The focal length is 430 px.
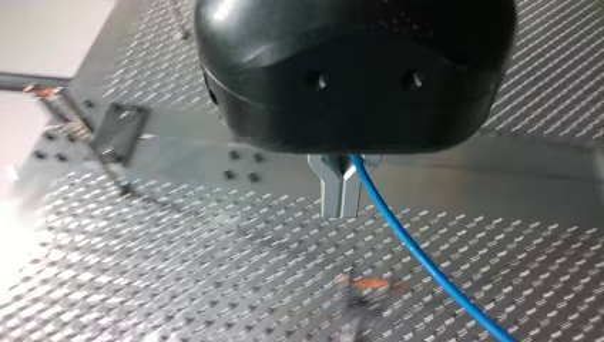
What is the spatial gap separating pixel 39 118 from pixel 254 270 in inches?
15.80

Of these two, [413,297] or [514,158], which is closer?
[413,297]

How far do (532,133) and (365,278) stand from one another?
0.29 metres

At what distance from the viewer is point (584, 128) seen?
55.1 centimetres

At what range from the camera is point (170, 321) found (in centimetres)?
43.0

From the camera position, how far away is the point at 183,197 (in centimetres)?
50.7

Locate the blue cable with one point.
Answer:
(419,257)

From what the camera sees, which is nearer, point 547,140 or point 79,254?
point 79,254

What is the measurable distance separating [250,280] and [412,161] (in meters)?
0.24

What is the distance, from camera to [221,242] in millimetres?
474

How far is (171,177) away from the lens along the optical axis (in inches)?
20.58

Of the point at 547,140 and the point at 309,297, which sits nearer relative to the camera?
the point at 309,297

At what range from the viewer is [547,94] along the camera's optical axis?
0.58 meters

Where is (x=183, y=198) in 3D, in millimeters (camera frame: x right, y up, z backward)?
(-143, -21, -506)

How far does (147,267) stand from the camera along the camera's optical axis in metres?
0.46

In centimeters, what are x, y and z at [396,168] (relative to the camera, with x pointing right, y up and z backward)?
(11.0, 1.4, -52.2)

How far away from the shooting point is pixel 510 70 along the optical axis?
0.61 meters

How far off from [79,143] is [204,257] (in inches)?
9.34
